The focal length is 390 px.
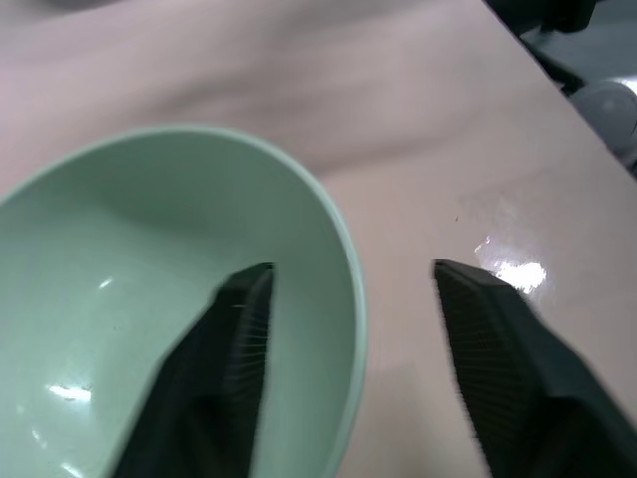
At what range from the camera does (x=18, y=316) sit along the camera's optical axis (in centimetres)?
14.4

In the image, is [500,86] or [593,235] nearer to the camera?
[593,235]

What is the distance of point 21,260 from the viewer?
0.141 meters

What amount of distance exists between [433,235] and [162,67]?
0.200 meters

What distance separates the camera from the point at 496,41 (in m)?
0.218

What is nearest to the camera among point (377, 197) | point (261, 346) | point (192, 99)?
point (261, 346)

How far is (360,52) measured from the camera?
227 millimetres

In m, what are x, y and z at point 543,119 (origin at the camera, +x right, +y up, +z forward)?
(0.107, 0.058, 0.187)

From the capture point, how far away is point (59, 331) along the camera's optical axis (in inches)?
5.89

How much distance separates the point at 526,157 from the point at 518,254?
5.0 cm

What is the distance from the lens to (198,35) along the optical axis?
258mm

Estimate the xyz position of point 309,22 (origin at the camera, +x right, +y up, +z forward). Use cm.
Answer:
(-0.8, 13.8, 24.8)

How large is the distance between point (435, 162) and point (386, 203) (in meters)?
0.032

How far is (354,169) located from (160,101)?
12.9 cm

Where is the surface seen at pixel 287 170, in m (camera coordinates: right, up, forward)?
(-0.009, 0.019, 0.108)

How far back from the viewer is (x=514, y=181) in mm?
173

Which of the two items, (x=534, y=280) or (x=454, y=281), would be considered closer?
(x=454, y=281)

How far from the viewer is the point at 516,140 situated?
18.3 centimetres

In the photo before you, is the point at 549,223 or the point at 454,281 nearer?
the point at 454,281

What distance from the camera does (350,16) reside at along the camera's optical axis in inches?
9.64

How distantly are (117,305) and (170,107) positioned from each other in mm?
126

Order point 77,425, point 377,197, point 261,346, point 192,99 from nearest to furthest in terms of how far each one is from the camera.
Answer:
point 261,346
point 77,425
point 377,197
point 192,99

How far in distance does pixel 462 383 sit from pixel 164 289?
118 millimetres
